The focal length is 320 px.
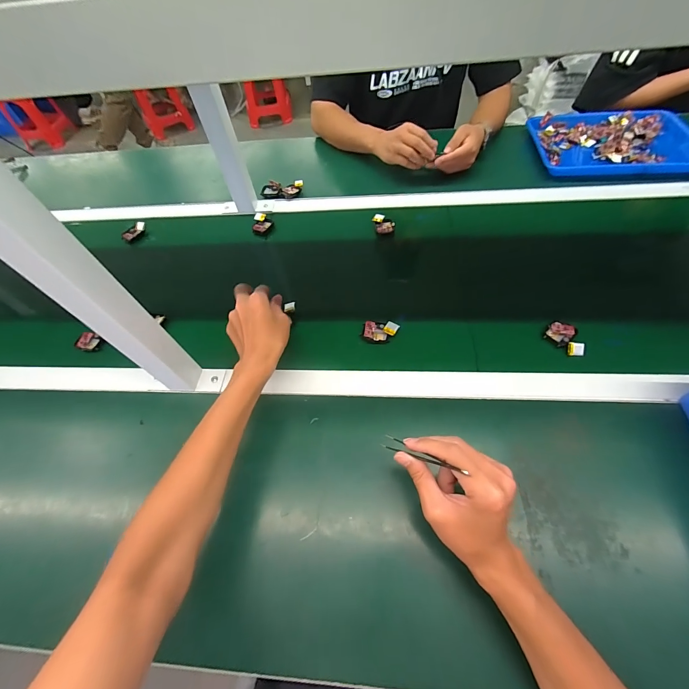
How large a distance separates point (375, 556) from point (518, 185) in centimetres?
81.2

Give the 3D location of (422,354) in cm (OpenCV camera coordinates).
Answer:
(12.3, 1.5, 49.9)

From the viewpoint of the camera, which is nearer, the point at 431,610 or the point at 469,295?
the point at 431,610

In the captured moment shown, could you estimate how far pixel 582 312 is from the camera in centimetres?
127.3

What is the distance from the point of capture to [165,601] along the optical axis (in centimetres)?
26.7

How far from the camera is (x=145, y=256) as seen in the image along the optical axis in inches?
28.15

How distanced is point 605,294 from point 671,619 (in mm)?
1198

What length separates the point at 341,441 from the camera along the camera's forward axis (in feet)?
1.412

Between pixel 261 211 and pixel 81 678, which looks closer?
pixel 81 678

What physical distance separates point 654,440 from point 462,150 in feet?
2.008

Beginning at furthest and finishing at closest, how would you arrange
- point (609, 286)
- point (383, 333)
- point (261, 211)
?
point (609, 286) → point (261, 211) → point (383, 333)

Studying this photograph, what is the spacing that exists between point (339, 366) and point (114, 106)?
8.213ft

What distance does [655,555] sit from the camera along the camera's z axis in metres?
0.349

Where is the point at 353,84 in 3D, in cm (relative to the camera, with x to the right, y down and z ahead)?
(2.4, -66.9, 82.2)

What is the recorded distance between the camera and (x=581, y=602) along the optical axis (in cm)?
32.5

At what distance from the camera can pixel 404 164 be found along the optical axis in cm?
68.7

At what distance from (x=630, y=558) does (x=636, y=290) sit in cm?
117.4

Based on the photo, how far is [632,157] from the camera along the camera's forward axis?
68.5 centimetres

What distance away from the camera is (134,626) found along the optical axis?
0.240 metres

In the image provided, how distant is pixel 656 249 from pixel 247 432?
4.592 ft

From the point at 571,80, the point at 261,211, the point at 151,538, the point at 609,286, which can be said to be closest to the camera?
the point at 151,538

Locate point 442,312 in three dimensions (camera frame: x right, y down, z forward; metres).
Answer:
(0.471, -0.151, 1.529)
